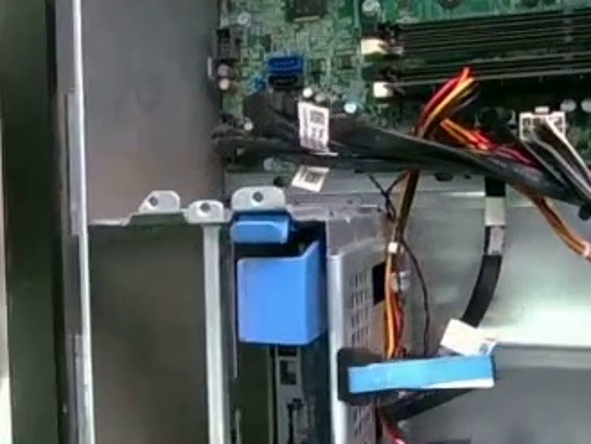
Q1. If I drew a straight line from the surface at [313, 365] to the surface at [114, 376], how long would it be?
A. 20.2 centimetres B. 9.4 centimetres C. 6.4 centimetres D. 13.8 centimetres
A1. B

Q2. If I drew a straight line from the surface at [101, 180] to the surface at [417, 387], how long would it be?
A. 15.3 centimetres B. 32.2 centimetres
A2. A

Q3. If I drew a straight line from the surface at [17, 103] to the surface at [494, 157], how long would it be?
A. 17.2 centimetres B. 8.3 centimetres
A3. A

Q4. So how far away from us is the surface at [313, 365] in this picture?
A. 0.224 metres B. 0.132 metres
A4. A

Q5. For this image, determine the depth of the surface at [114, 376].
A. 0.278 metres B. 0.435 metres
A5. A

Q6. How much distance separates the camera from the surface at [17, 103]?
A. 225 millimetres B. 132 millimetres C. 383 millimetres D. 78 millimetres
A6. A

